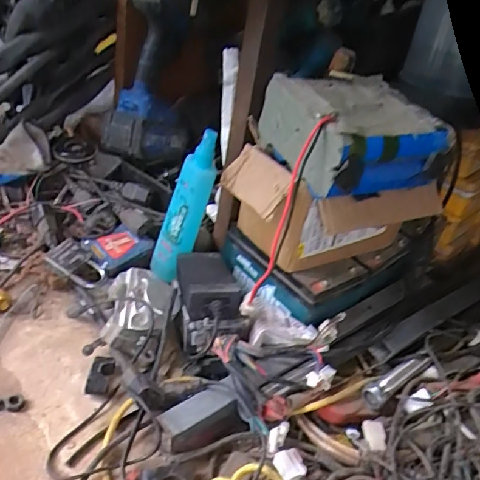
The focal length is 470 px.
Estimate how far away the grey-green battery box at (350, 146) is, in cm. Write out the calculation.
Endpoints: (259, 134), (454, 139)
Actual size ≈ 19.5 cm
Size in pixels = √((454 − 259)² + (139 − 134)²) = 195 px
Distance from the camera = focal length × actual size ÷ size in pixels = 470 × 19.5 ÷ 195 = 47.0 cm
